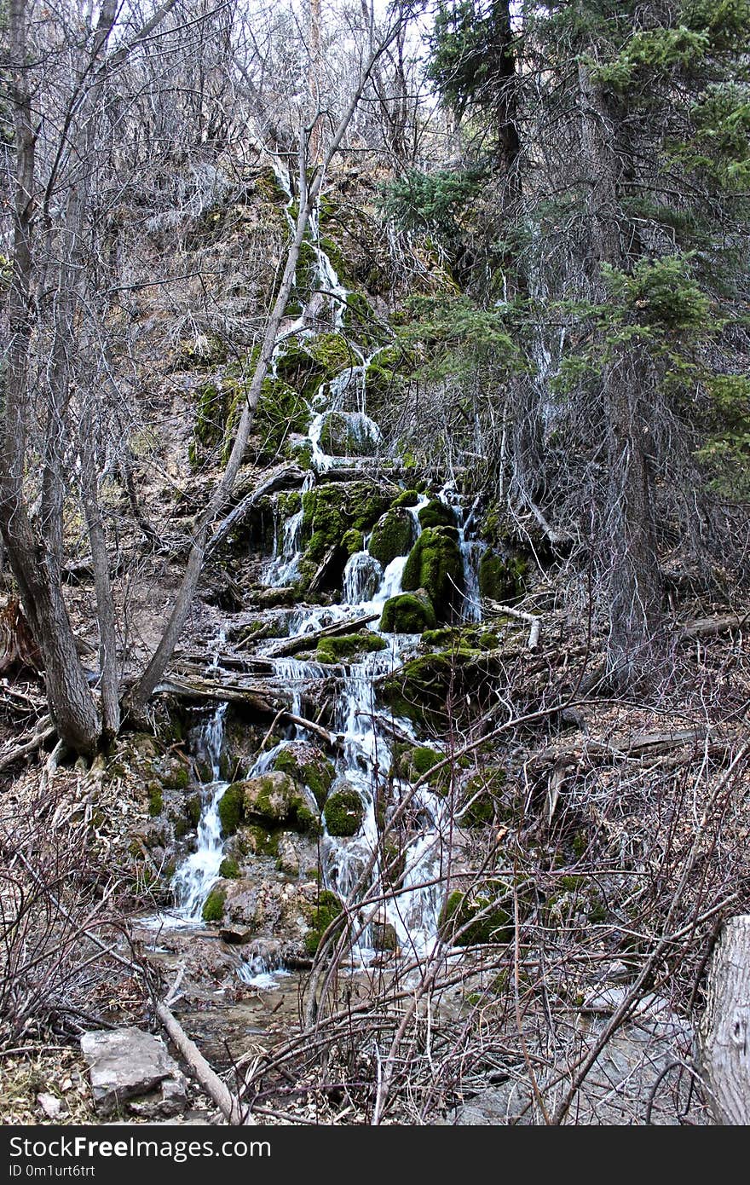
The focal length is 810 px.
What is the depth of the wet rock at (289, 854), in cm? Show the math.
Opposite edges: (292, 838), (286, 875)
Real span ≈ 34.3 cm
Span in pixels = √((292 - 286)² + (875 - 838)²) = 37 px
Distance = focal length × real span / span in pixels = 810 × 34.3 / 37 = 750.9 cm
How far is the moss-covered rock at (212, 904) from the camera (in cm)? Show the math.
Opposite edges: (218, 885), (211, 922)
Real span ≈ 32.8 cm
Span in pixels = √((218 - 211)² + (922 - 885)²) = 38 px
Distance = focal length × real span / span in pixels = 810 × 32.8 / 38 = 699.2 cm
